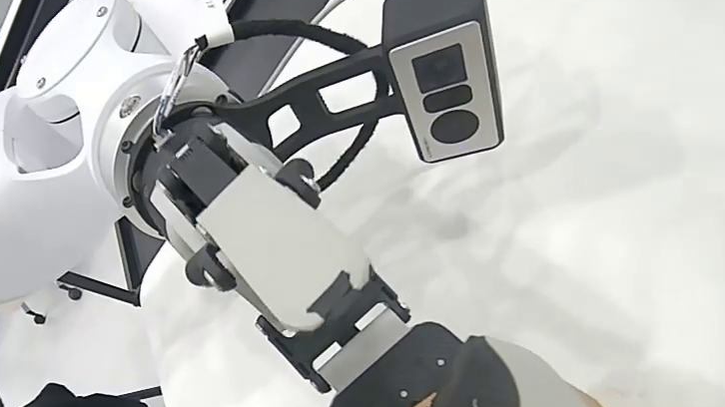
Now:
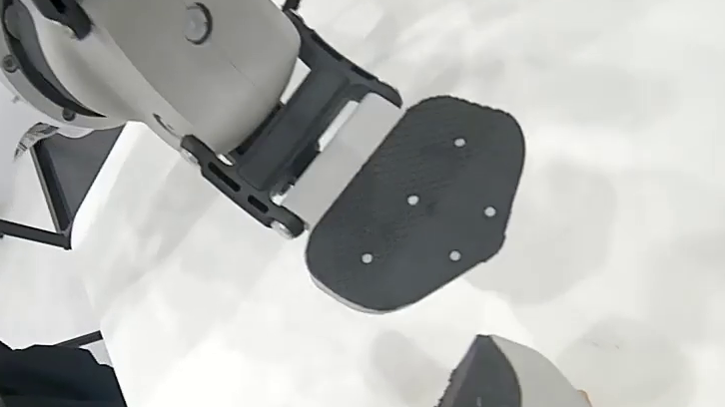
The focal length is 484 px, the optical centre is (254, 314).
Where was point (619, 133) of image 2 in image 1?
[641, 194]
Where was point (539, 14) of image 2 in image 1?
[566, 92]
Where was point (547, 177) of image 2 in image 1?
[574, 235]
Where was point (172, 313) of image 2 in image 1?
[224, 358]
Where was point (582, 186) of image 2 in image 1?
[607, 243]
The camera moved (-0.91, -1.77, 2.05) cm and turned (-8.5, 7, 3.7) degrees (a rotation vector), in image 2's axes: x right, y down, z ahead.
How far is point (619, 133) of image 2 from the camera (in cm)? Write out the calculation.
Same point in image 1: (641, 194)
Lens distortion: too large to triangulate
Estimated depth ≈ 17.8 cm
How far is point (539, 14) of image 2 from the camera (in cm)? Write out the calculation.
Same point in image 1: (566, 92)
Lens distortion: too large to triangulate
Estimated depth ≈ 20.1 cm
